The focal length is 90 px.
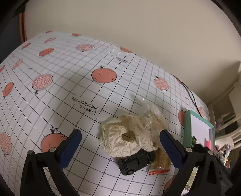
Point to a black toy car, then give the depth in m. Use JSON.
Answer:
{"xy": [136, 162], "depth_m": 0.135}

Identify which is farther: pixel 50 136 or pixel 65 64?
pixel 65 64

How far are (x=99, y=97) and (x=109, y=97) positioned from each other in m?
0.02

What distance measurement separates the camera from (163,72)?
13.73 inches

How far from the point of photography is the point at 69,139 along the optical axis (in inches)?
3.02

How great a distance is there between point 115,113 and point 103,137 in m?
0.07

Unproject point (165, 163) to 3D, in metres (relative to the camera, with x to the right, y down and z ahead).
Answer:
(0.094, 0.123, 0.146)

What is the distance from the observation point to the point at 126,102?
0.726 ft

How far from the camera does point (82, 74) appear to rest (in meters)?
0.23

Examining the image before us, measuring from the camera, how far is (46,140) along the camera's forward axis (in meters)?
0.13

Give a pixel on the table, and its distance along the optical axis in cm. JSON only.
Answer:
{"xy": [60, 90], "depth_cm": 18.7}

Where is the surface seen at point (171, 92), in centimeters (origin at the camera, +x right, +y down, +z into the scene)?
(18.5, -4.0, 29.6)

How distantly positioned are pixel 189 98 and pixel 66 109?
44.5cm

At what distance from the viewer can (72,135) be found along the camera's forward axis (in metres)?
0.08

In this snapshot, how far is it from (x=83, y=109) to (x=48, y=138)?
9.7 cm

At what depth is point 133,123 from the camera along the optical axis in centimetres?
14.5

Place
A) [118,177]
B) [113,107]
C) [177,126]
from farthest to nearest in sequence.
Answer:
[177,126], [113,107], [118,177]

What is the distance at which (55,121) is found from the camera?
0.15 meters

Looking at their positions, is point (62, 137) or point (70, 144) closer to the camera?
point (70, 144)
